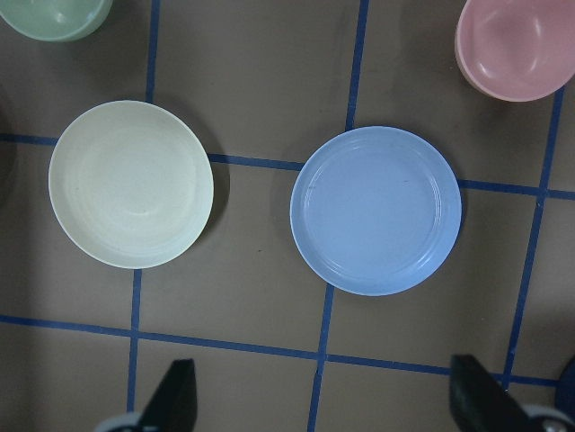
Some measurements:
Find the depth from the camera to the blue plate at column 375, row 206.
20.1 in
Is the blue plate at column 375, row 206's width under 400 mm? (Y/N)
Y
